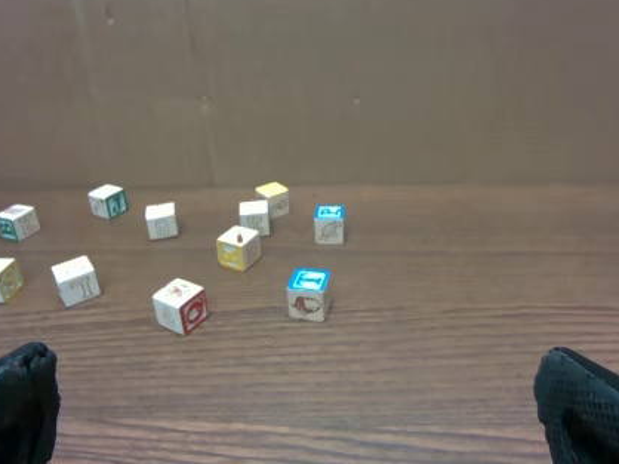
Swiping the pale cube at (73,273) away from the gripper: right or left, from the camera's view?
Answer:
Left.
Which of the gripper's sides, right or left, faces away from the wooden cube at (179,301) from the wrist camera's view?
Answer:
Right.
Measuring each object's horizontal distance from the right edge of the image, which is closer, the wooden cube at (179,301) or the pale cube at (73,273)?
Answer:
The wooden cube.
